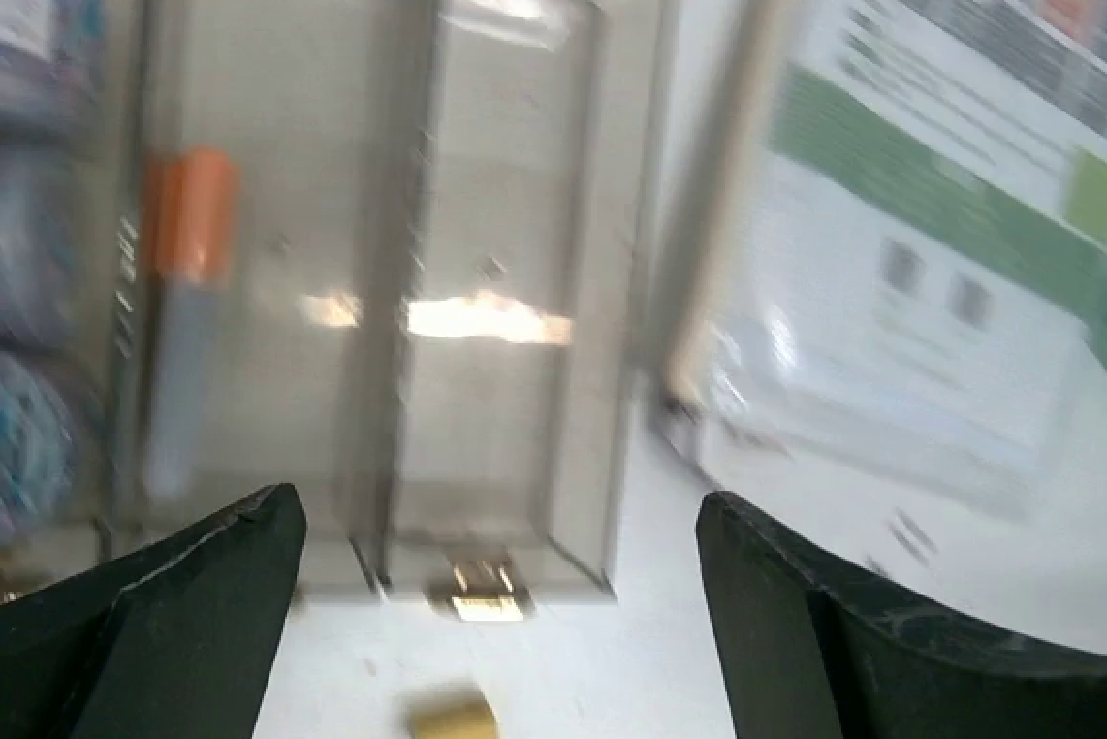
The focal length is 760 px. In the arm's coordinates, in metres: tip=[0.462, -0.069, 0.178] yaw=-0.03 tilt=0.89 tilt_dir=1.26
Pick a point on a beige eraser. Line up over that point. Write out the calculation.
Beige eraser: at (450, 732)
Spot straight below the gripper: (381, 445)
Gap right in the picture ≈ 0.024 m
Gap up in the picture ≈ -0.112 m
Picture right, in the arm's axes = (cos(yaw), sin(yaw)) = (cos(-0.03), sin(-0.03)) = (1.000, -0.030)
Picture up, in the arm's axes = (-sin(yaw), cos(yaw)) = (0.030, 1.000)
Move = gap right × picture right + gap up × picture up = 0.024 × (1.000, -0.030) + (-0.112) × (0.030, 1.000) = (0.021, -0.113) m
Target = tip + move = (0.462, -0.069) + (0.021, -0.113) = (0.483, -0.182) m
Distance to move = √(0.021² + (-0.113)²) = 0.115 m
Lined up already (within 0.02 m)? 0.115 ≥ 0.02, so no
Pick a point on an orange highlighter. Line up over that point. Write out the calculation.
Orange highlighter: at (200, 185)
Spot straight below the gripper: (381, 445)
Gap right in the picture ≈ -0.064 m
Gap up in the picture ≈ 0.091 m
Picture right, in the arm's axes = (cos(yaw), sin(yaw)) = (cos(-0.03), sin(-0.03)) = (1.000, -0.030)
Picture up, in the arm's axes = (-sin(yaw), cos(yaw)) = (0.030, 1.000)
Move = gap right × picture right + gap up × picture up = -0.064 × (1.000, -0.030) + 0.091 × (0.030, 1.000) = (-0.061, 0.093) m
Target = tip + move = (0.462, -0.069) + (-0.061, 0.093) = (0.401, 0.024) m
Distance to move = √((-0.061)² + 0.093²) = 0.111 m
Lined up already (within 0.02 m)? 0.111 ≥ 0.02, so no
